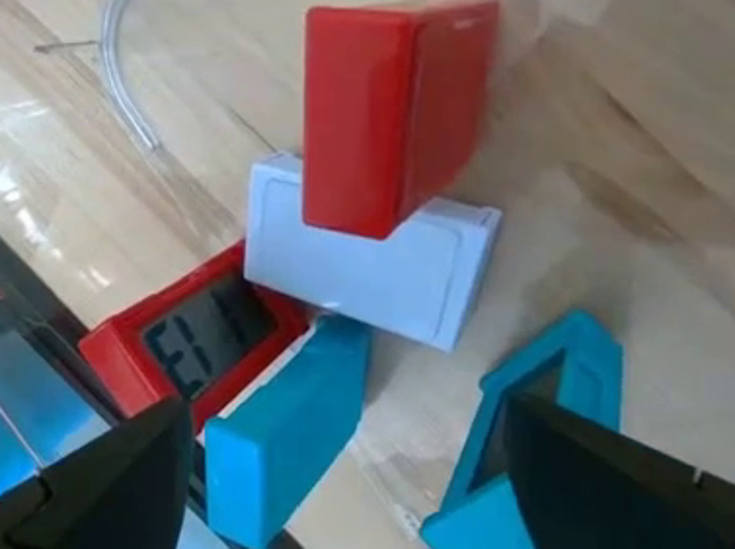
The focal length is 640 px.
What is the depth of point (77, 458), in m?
0.080
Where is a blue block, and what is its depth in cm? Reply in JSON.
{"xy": [273, 444], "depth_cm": 14.4}
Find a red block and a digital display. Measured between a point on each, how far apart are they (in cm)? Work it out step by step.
Red block: at (400, 55), depth ≈ 9.4 cm
Digital display: at (205, 335), depth ≈ 17.2 cm
Difference in the image plane ≈ 6.0 cm
Depth difference = 17.2 − 9.4 = 7.8 cm
Total distance = √(difference in the image plane² + depth difference²) = √(6.0² + 7.8²) = 9.8 cm
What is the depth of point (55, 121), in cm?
21.5
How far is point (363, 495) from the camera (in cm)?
22.0
